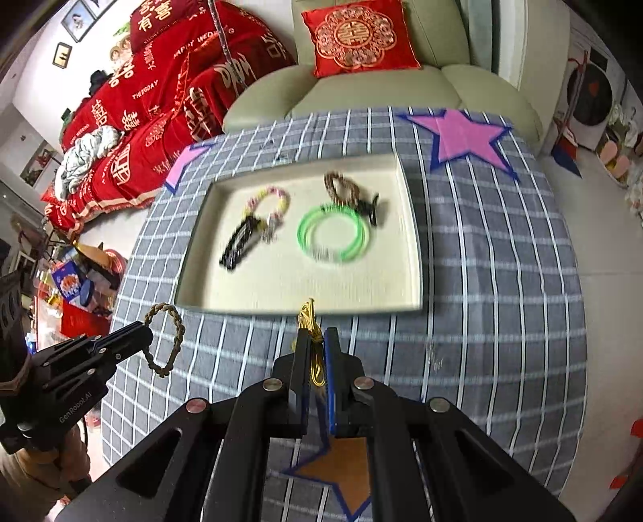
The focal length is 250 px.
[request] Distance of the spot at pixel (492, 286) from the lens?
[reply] 22.2 cm
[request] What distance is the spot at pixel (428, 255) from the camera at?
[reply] 25.7 cm
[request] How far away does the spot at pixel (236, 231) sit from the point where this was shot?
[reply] 31.7 cm
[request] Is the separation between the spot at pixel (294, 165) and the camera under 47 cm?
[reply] yep
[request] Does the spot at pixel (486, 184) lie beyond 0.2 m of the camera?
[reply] yep
